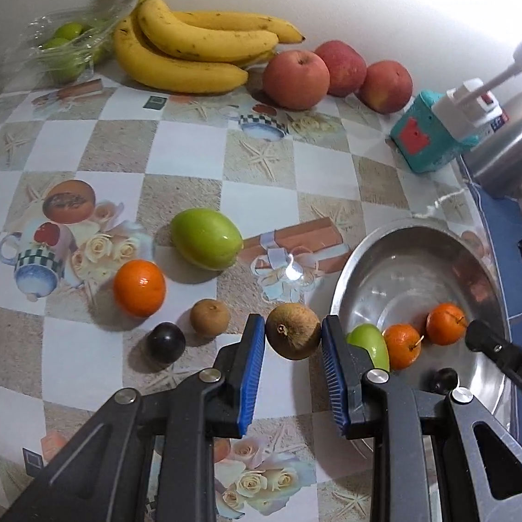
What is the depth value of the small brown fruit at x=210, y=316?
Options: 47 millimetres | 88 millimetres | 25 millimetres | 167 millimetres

167 millimetres

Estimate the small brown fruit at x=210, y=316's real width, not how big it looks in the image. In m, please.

0.026 metres

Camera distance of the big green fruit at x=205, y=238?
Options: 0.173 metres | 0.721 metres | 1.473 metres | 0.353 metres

0.173 metres

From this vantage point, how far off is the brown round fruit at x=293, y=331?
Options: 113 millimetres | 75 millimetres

113 millimetres

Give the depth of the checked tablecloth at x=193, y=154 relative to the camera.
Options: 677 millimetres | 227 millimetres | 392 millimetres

227 millimetres

